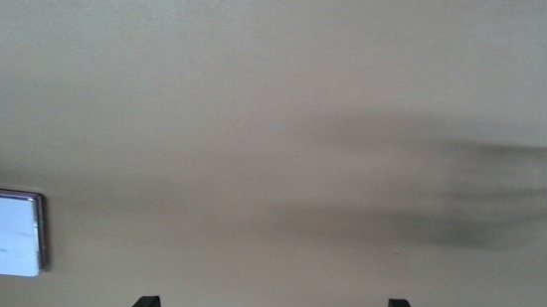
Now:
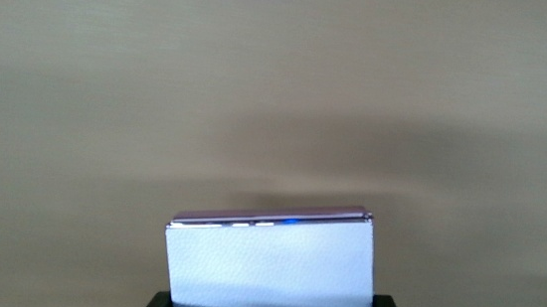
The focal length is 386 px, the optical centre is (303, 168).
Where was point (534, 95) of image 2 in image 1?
[436, 17]
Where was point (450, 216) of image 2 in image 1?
[386, 99]
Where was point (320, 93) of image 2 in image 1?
[300, 21]
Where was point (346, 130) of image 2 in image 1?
[317, 44]
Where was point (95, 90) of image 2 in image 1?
[164, 25]
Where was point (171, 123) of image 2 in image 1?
[210, 44]
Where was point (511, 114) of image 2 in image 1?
[422, 30]
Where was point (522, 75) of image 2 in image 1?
[427, 4]
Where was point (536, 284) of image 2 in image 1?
[446, 144]
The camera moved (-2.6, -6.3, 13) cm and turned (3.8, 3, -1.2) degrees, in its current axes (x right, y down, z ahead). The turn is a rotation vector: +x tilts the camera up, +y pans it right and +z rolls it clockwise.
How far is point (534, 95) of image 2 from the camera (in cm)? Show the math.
In image 1: (436, 17)
Lens distortion: small
Without the rotation = (436, 17) rotated by (-3.8, -3, 1.2) degrees = (414, 50)
Disparity in x = 414 - 534 = -120 px
Pixels from centre = 414 - 303 = 111 px
Depth = (focal length · move right - pixels from centre · move ahead) / disparity = (386 · (-2.6) - 111 · 13) / (-120) = (-1003.6 - 1443) / (-120) = -2446.6 / (-120) = 20.4 cm
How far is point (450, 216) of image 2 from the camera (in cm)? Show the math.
In image 1: (386, 99)
Lens distortion: small
Without the rotation = (386, 99) rotated by (-3.8, -3, 1.2) degrees = (366, 127)
Disparity in y = 127 - 216 = -89 px
Pixels from centre = 127 - 168 = -41 px
Depth = (focal length · move down - pixels from centre · move ahead) / disparity = (386 · (-6.3) - (-41) · 13) / (-89) = (-2431.8 - (-533)) / (-89) = -1898.8 / (-89) = 21.3 cm
